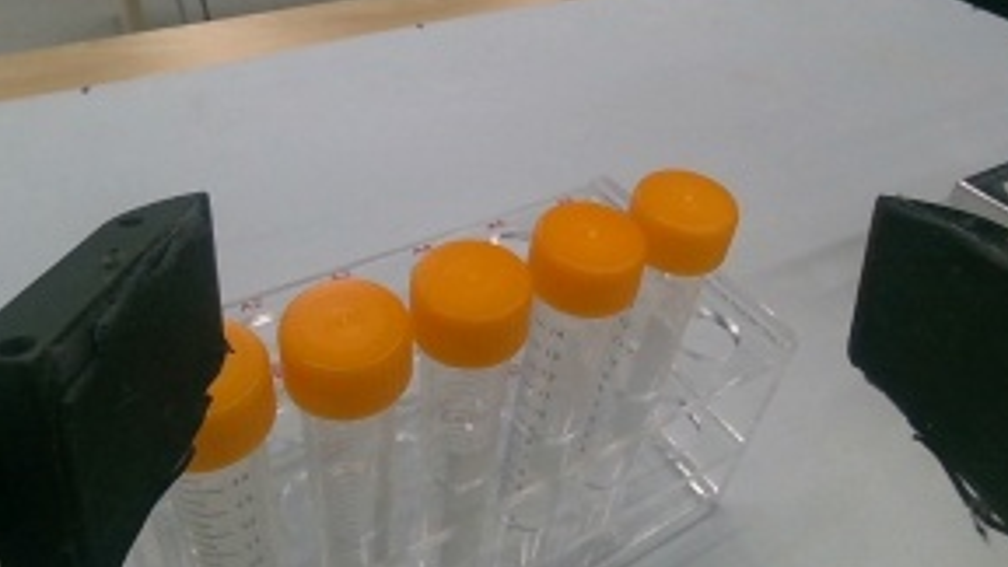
Judging by the image, how wide do you think the orange cap seen at <474, 302> is? A rough figure will do.
Answer: 2 cm.
Estimate how far from the lens the orange cap seen at <474, 302> is.
A) 12 cm B) 6 cm C) 26 cm
Answer: A
